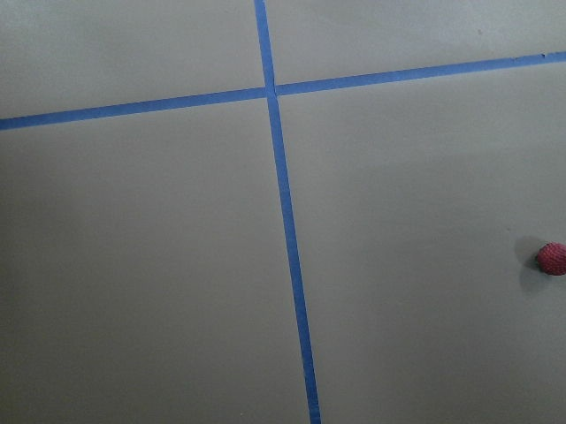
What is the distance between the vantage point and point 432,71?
1.293ft

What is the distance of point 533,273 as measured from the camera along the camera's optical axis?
394mm

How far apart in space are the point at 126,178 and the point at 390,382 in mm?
312

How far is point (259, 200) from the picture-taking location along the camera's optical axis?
387 millimetres

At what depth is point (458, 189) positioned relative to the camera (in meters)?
0.39

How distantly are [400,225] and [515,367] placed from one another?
176 millimetres

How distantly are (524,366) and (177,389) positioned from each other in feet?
1.08

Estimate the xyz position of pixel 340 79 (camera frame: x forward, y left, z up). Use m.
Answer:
(0.391, -0.054, 0.129)

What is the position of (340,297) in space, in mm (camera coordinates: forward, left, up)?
(388, -54, -78)

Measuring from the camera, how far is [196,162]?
386mm

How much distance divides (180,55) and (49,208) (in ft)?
0.62

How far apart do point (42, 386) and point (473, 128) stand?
47.1 centimetres

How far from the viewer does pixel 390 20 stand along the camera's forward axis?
15.49 inches

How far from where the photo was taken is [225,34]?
38.8cm

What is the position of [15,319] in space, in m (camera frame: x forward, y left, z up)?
(0.377, 0.247, -0.097)

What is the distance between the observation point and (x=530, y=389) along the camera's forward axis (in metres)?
0.39

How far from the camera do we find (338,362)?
0.39 m

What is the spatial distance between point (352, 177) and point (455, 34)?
0.560ft
